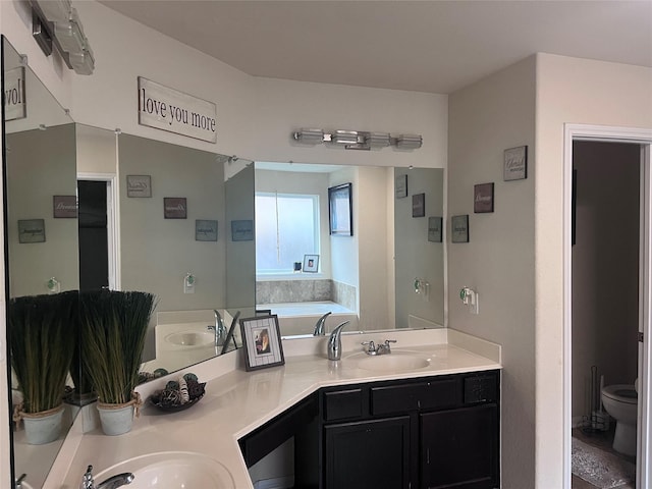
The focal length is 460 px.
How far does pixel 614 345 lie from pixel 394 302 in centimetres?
192

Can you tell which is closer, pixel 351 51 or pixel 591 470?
pixel 351 51

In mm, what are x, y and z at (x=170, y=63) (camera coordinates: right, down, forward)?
(-694, -808, 2066)

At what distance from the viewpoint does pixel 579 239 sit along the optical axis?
3.48 metres

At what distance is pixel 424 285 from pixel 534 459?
3.75 ft

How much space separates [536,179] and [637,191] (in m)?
1.75

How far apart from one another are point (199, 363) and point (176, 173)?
3.01 ft

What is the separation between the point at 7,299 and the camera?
1020 mm

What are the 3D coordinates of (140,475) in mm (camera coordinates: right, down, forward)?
(-570, 707, 1418)

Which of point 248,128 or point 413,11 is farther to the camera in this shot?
point 248,128

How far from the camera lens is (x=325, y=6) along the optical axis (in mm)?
1798

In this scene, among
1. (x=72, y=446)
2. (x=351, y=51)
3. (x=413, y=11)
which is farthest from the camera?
(x=351, y=51)

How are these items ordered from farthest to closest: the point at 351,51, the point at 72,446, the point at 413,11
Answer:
the point at 351,51
the point at 413,11
the point at 72,446

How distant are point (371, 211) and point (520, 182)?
900 mm

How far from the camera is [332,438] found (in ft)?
7.49

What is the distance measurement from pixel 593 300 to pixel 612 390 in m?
0.66

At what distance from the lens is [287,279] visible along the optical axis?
2738 mm

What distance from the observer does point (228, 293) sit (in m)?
2.47

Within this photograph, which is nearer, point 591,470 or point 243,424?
point 243,424

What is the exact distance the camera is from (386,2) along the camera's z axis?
177 cm

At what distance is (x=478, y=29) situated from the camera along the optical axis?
2.00 m

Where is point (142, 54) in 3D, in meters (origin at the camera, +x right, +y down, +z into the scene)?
(-0.77, -0.79, 1.93)

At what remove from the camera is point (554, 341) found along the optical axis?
234 centimetres
